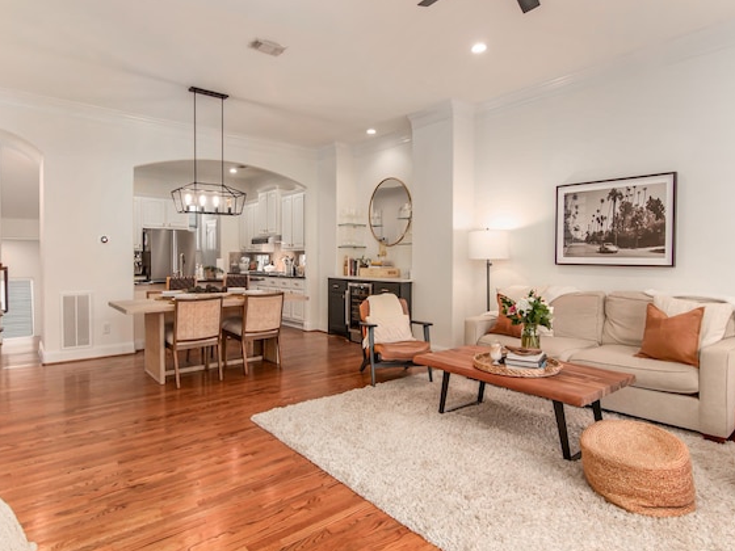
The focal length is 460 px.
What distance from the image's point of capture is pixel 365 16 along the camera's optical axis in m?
3.49

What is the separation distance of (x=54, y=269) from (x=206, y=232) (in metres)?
5.17

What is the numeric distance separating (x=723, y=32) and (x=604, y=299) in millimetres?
2327

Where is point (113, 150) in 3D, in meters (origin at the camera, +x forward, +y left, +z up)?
(5.64, 3.16, 1.56)

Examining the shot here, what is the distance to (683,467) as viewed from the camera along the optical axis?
2236mm

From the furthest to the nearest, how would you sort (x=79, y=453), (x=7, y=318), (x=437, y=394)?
(x=7, y=318) → (x=437, y=394) → (x=79, y=453)

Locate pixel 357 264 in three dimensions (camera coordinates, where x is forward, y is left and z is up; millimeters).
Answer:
(7090, 158, 168)

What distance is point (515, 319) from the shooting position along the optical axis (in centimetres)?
345

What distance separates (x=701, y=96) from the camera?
13.0 feet

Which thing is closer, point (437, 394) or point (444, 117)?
point (437, 394)

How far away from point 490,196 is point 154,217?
276 inches

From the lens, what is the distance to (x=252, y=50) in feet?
13.1

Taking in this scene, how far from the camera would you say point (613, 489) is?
7.56ft

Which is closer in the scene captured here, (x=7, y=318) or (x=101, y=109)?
(x=101, y=109)

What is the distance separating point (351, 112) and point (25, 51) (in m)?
3.32

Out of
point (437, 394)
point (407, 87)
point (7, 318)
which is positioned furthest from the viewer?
point (7, 318)

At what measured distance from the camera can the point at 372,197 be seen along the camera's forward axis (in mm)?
7157

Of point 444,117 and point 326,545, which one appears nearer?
point 326,545

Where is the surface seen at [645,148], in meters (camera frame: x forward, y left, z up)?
(4.29, -2.53, 1.15)

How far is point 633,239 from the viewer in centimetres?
434

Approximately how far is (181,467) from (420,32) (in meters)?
3.65

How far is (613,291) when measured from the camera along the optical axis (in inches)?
174

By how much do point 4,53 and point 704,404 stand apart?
6210mm
